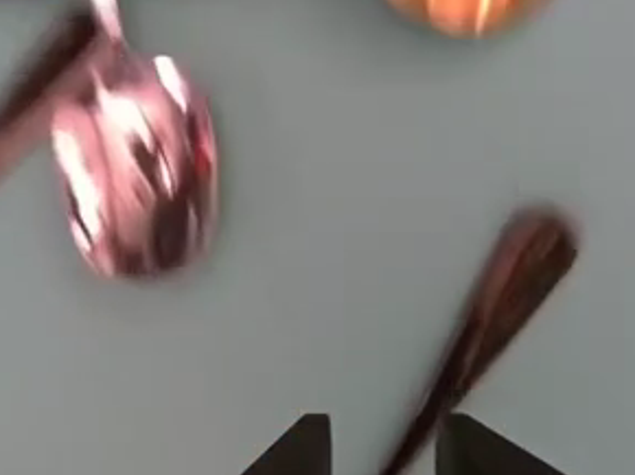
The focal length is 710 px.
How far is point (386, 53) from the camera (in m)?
0.161
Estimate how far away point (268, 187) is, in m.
0.164
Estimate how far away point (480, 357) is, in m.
0.163
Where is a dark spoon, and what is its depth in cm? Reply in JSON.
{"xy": [535, 248], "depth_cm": 16.1}
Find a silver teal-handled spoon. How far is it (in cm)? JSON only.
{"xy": [130, 125], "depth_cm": 15.5}
